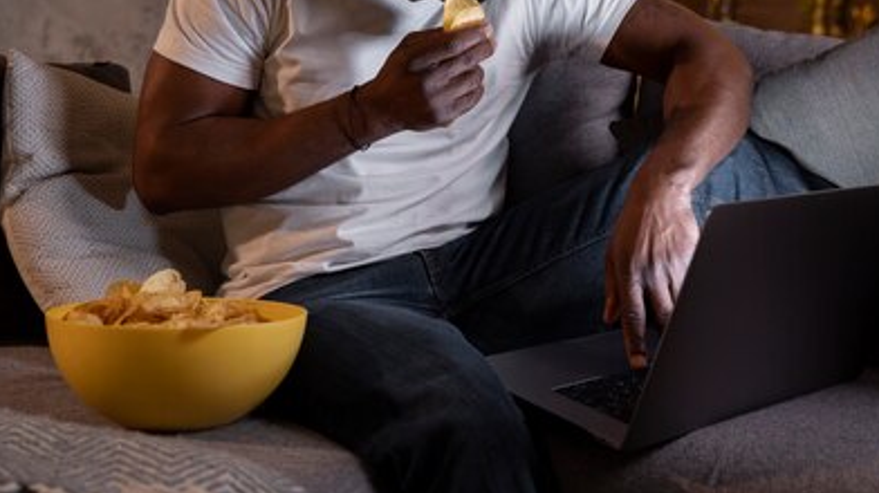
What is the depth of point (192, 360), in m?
1.213
